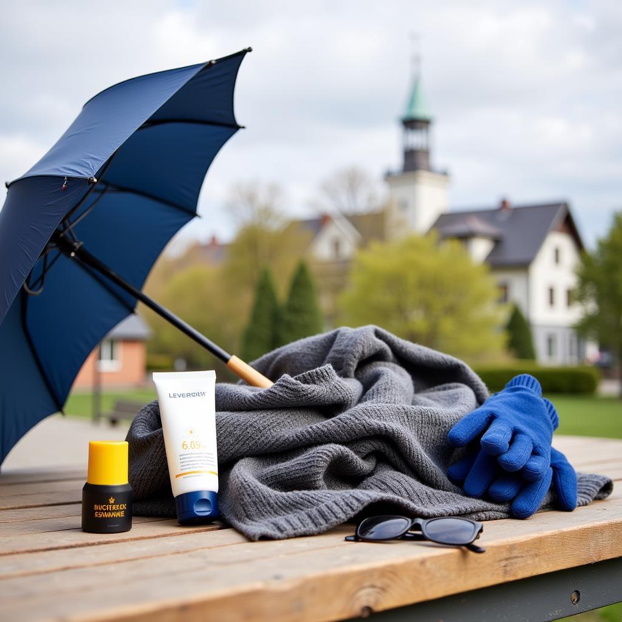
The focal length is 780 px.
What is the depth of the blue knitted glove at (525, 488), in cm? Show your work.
Edge pixels: (449, 477), (577, 476)
Real span ~ 34.1 cm
Apparent span = sqrt((577 - 449)**2 + (477 - 476)**2) = 128 px
Depth = focal length * real span / apparent span = 780 * 34.1 / 128 = 207.8 cm
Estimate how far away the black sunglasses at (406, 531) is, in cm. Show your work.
Edge pixels: (345, 537), (484, 550)
Real span ~ 29.8 cm
Apparent span = sqrt((484 - 345)**2 + (550 - 537)**2) = 140 px
Depth = focal length * real span / apparent span = 780 * 29.8 / 140 = 166.0 cm
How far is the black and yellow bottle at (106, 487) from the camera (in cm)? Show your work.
Edge pixels: (106, 440), (106, 533)
Real span ~ 21.5 cm
Apparent span = 533 - 440 = 93 px
Depth = focal length * real span / apparent span = 780 * 21.5 / 93 = 180.3 cm
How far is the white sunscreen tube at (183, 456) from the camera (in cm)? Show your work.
Edge pixels: (184, 372), (190, 523)
Real span ~ 37.0 cm
Apparent span = sqrt((190 - 184)**2 + (523 - 372)**2) = 151 px
Depth = focal length * real span / apparent span = 780 * 37.0 / 151 = 191.1 cm
